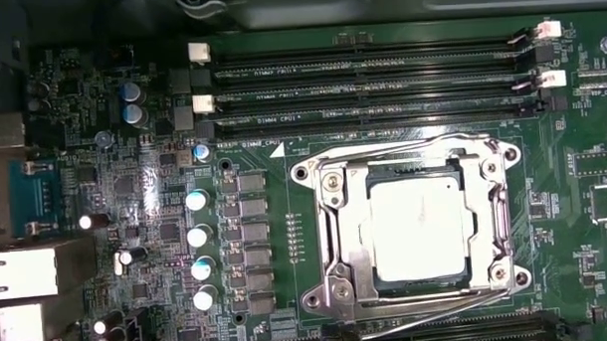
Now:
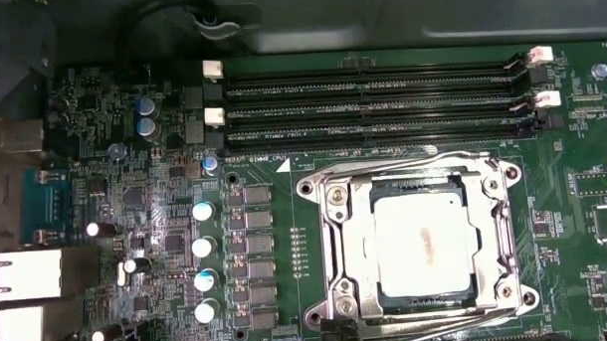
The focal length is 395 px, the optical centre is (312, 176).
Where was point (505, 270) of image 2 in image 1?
[499, 252]
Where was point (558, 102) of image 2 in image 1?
[563, 83]
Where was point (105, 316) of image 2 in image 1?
[106, 304]
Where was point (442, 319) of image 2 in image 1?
[436, 300]
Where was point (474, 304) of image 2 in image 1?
[467, 286]
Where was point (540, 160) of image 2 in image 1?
[541, 140]
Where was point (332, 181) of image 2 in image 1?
[328, 167]
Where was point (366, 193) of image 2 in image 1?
[362, 178]
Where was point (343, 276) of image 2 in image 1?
[339, 261]
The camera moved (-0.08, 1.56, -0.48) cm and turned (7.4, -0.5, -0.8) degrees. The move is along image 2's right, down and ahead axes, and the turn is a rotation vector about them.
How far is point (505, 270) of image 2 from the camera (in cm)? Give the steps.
Match in image 1: (499, 252)
Lens distortion: small
Corrected for the turn = (499, 252) rotated by (-7.4, 0.5, 0.8) degrees = (508, 310)
Shift in y = 310 - 270 = 40 px
Pixels from centre = 310 - 176 = 134 px
Depth = (focal length · move down - pixels from centre · move ahead) / shift = (395 · 1.56 - 134 · (-0.48)) / 40 = (616.2 - (-64.32)) / 40 = 680.52 / 40 = 17.0 cm
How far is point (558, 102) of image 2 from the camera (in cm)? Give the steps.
Match in image 1: (563, 83)
Lens distortion: small
Corrected for the turn = (563, 83) rotated by (-7.4, 0.5, 0.8) degrees = (563, 139)
Shift in y = 139 - 102 = 37 px
Pixels from centre = 139 - 176 = -37 px
Depth = (focal length · move down - pixels from centre · move ahead) / shift = (395 · 1.56 - (-37) · (-0.48)) / 37 = (616.2 - 17.76) / 37 = 598.44 / 37 = 16.2 cm
